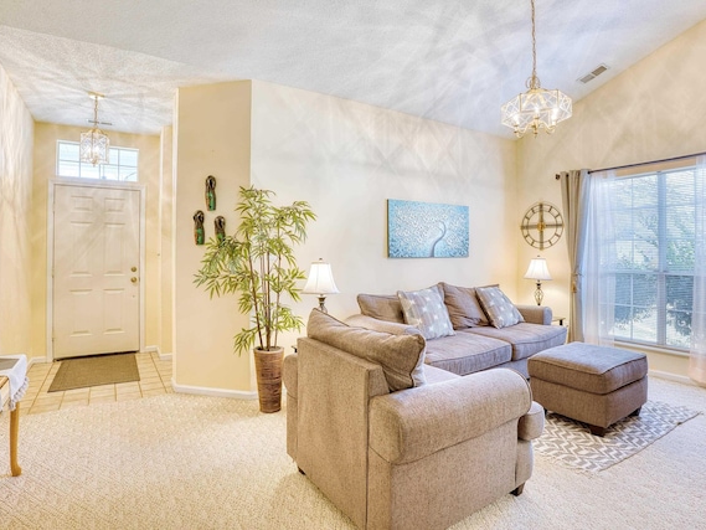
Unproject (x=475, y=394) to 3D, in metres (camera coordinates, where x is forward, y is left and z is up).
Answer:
(1.77, -0.55, -0.58)

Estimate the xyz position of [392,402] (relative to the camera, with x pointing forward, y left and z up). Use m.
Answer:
(1.57, -0.16, -0.55)

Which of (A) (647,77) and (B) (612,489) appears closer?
(B) (612,489)

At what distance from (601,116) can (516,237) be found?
170cm

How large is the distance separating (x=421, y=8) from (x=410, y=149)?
158cm

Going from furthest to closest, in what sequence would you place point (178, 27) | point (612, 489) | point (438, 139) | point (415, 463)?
point (438, 139) → point (178, 27) → point (612, 489) → point (415, 463)

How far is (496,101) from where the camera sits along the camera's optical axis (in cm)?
447

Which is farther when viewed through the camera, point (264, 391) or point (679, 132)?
point (679, 132)

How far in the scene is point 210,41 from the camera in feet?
9.48

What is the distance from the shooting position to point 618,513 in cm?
195

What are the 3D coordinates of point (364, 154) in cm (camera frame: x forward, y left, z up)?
(403, -11, 114)

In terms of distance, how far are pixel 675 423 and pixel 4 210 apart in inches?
222

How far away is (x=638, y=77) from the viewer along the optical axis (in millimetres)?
4199

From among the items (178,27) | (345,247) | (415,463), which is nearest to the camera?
(415,463)

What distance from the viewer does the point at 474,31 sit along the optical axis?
3.32 metres

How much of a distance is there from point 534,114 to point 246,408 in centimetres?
309

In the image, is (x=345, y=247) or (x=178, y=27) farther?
(x=345, y=247)

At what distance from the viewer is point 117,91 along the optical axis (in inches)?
137

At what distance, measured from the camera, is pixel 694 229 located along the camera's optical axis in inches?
153

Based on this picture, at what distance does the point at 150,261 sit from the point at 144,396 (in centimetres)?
202

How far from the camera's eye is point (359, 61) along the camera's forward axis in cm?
338

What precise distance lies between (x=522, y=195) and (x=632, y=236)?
4.61ft

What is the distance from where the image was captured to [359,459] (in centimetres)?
168
